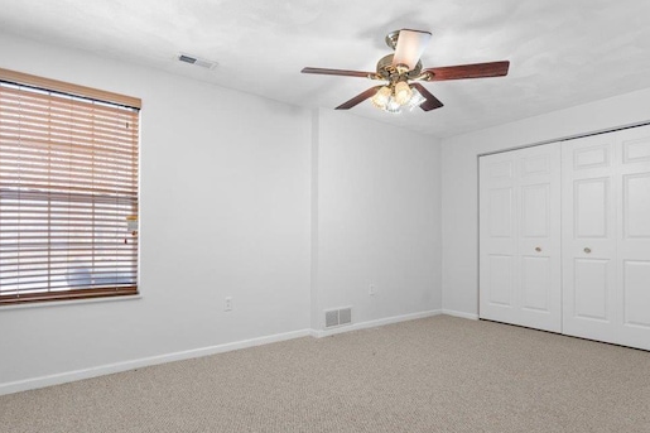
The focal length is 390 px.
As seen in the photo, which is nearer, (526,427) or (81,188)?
(526,427)

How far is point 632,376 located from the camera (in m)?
2.97

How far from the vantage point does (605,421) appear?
7.30 feet

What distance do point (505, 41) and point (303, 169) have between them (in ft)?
7.16

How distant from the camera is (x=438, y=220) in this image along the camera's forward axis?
5.50 m

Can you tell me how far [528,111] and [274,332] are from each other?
365cm

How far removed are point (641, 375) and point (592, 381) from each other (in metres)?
0.51

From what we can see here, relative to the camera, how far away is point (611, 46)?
2.93 metres

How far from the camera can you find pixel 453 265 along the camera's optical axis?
5338 mm

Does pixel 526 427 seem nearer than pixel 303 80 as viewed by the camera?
Yes

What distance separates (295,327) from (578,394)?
2.51 m

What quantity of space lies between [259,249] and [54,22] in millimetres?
2328

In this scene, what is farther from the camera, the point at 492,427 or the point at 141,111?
the point at 141,111

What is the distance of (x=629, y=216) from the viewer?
3.86 m

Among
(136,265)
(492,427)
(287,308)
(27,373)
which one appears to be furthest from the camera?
(287,308)

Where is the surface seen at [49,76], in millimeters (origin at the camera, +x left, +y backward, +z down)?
(1989, -2811, -1008)

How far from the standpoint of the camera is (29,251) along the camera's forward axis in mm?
2681

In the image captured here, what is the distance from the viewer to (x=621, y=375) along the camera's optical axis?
118 inches

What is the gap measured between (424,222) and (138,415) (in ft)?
13.4

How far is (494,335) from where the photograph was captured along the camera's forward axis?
422 centimetres

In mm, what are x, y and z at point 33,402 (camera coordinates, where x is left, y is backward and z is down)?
(1877, -2397, 1195)

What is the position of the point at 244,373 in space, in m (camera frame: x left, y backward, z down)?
(0.64, -2.98, 1.23)

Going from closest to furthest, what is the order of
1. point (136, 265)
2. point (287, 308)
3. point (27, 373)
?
point (27, 373) → point (136, 265) → point (287, 308)
